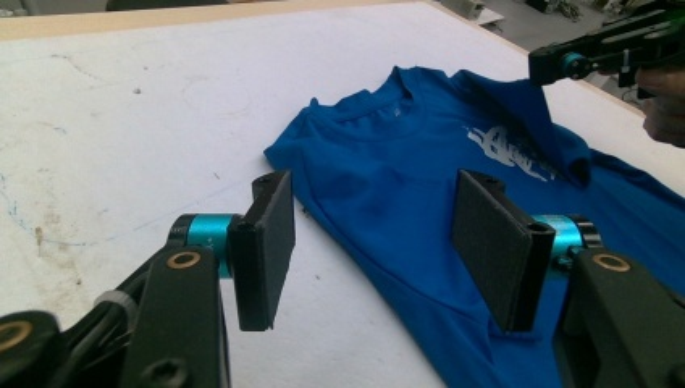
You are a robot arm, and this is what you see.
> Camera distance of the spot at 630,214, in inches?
11.4 in
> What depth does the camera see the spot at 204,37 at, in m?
0.327 m
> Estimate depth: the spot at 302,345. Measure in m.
0.156 m
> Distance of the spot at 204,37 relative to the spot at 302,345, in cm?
29.6 cm
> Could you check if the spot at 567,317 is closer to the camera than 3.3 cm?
No
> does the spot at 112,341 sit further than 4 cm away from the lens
Yes
